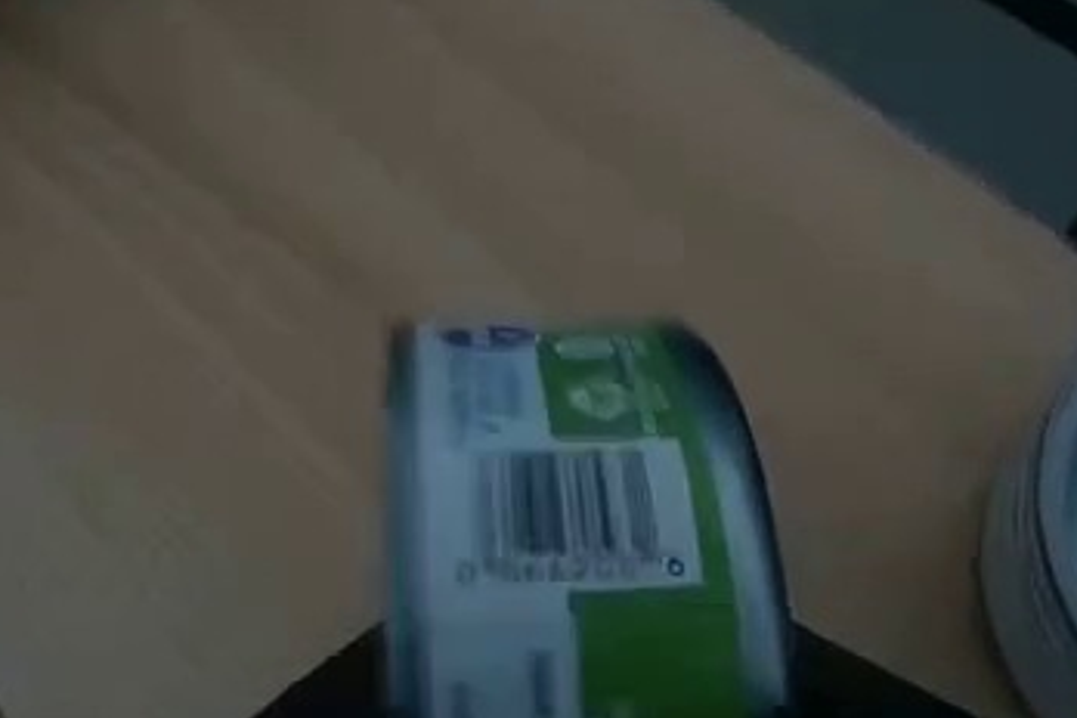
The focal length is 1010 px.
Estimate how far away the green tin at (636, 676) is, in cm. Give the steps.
True size ~ 3.1 cm
Edges: (388, 676), (787, 676)
Apparent size = 787 - 388 = 399 px
Depth = focal length * true size / apparent size = 1010 * 3.1 / 399 = 7.8 cm
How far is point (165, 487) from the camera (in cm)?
18.7
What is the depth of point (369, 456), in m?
0.184
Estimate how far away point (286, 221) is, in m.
0.205
